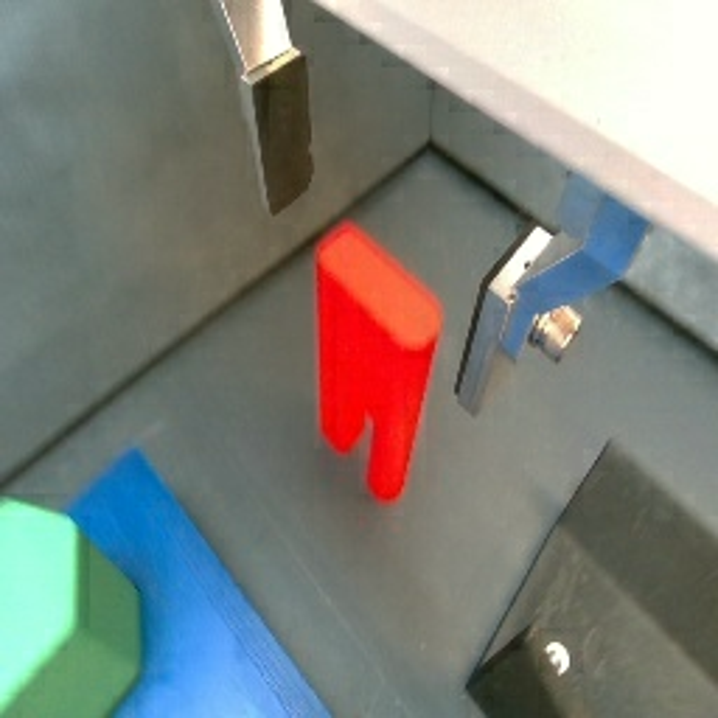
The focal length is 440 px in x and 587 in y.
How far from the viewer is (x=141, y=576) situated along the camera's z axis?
0.528 ft

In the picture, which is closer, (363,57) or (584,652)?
(584,652)

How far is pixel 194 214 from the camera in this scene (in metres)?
0.266

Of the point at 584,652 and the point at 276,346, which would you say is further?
the point at 276,346

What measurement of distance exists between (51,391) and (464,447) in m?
0.225

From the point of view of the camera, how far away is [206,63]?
26.5 centimetres

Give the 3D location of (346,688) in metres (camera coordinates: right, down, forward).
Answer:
(-0.002, 0.108, 0.190)

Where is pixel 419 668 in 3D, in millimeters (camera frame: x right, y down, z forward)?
(31, 104, 195)

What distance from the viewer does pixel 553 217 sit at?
318 millimetres

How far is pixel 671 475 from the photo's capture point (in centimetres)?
24.2

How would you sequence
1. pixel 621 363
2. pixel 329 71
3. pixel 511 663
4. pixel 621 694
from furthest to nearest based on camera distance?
pixel 329 71 → pixel 621 363 → pixel 621 694 → pixel 511 663

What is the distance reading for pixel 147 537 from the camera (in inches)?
6.59

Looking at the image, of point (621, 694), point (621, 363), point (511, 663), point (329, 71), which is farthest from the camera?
point (329, 71)

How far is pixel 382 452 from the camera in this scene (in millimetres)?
201

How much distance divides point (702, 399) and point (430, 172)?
22.2cm

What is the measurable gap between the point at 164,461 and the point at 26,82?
160 millimetres

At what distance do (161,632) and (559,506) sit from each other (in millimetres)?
195

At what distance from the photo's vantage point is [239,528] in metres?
0.221

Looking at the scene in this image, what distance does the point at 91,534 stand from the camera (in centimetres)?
16.7

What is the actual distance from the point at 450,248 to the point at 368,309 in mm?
183

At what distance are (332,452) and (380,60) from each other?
0.232 meters

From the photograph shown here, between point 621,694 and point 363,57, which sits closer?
point 621,694

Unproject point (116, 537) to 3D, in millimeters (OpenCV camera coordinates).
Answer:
(-90, 51, 167)
